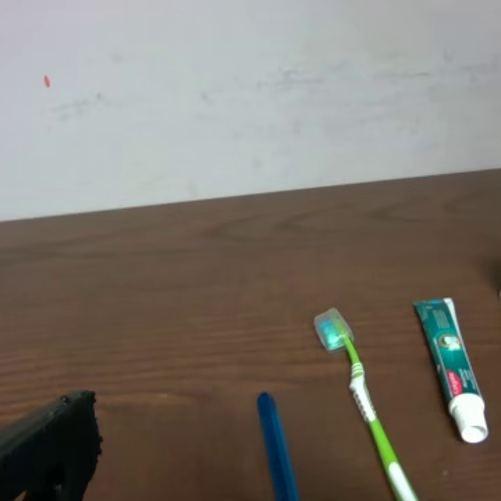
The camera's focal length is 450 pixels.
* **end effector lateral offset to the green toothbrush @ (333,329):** 2.3 centimetres right.
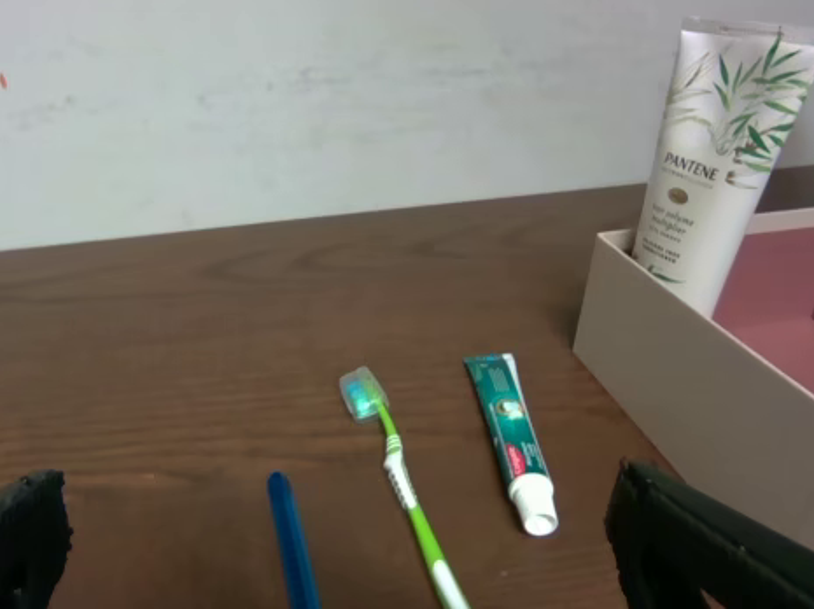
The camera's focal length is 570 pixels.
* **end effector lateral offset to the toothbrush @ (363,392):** 2.3 centimetres right.
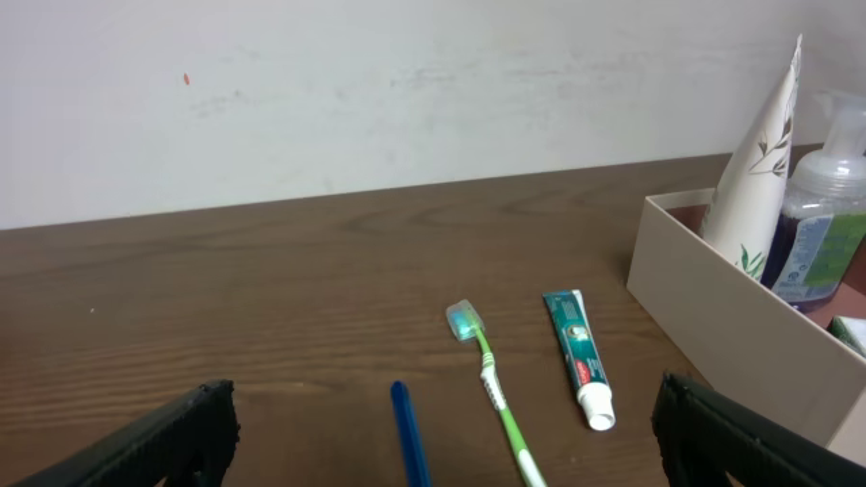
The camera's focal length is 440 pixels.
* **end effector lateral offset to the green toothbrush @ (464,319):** 2.3 centimetres right.
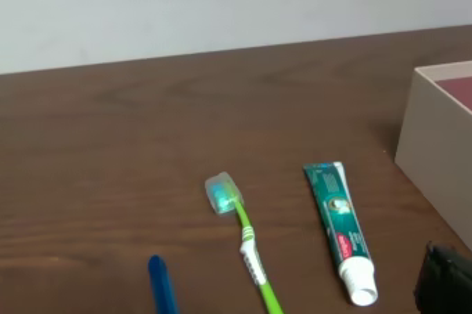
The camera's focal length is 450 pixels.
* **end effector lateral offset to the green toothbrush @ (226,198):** 2.5 centimetres right.
